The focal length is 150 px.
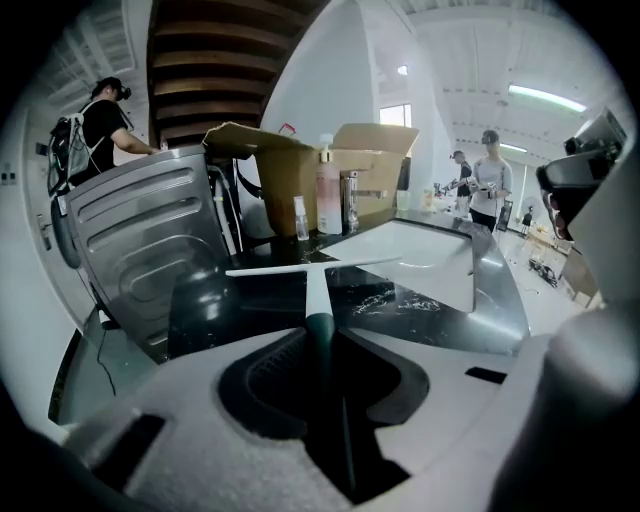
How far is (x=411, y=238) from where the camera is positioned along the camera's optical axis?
0.40 m

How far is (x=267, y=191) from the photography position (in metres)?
0.70

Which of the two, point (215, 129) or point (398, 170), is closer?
point (215, 129)

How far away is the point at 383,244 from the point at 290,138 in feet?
1.13

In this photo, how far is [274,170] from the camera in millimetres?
544

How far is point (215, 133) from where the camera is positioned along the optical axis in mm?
235

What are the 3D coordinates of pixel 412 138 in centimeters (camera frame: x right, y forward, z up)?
(50.2, 61.7, 62.9)

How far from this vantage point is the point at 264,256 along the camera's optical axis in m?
0.32

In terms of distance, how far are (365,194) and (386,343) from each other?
410 millimetres

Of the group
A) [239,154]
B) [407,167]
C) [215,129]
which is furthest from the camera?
[407,167]

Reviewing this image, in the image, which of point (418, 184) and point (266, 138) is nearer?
point (266, 138)

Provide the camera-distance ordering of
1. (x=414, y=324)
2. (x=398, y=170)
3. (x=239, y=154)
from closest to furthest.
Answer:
(x=414, y=324)
(x=239, y=154)
(x=398, y=170)

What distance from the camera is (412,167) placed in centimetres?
136.4

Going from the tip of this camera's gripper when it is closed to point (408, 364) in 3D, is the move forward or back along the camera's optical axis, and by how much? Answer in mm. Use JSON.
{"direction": "back", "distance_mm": 59}

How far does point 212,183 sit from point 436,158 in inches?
75.25

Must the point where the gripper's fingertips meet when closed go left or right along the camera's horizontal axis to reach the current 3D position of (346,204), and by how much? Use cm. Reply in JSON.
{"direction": "right", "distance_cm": 7.8}

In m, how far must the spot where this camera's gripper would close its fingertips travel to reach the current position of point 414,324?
0.10

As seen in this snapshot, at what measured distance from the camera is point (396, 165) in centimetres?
61.1

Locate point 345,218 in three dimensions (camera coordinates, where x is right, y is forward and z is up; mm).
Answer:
(85, 484, 119)

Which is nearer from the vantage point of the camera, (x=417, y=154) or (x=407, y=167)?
(x=417, y=154)

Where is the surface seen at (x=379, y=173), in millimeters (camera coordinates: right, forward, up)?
(247, 553, 335)

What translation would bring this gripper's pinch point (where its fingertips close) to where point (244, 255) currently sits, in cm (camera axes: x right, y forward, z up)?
(-17.8, 21.2, 5.2)

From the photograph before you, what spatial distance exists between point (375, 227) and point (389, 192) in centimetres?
33.1

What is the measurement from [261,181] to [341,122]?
2.708ft

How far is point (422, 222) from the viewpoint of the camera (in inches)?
20.11

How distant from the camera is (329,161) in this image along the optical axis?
0.34 meters

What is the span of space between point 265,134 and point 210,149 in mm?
275
